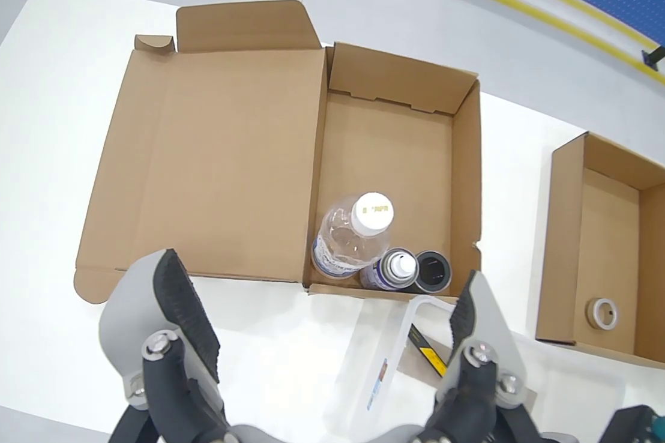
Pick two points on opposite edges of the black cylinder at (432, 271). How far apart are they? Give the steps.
Physical span: about 5.0 cm
Edges: (428, 293), (437, 252)
Span in the image = sqrt((437 - 428)^2 + (293 - 252)^2) = 42 px
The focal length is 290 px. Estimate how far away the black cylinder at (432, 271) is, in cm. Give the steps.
Depth = focal length * physical span / span in the image = 290 * 5.0 / 42 = 34.5 cm
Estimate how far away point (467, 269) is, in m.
0.378
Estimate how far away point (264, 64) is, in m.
0.374
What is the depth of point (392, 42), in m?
1.435
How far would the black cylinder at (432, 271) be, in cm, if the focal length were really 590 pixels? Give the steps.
Depth = focal length * physical span / span in the image = 590 * 5.0 / 42 = 70.2 cm
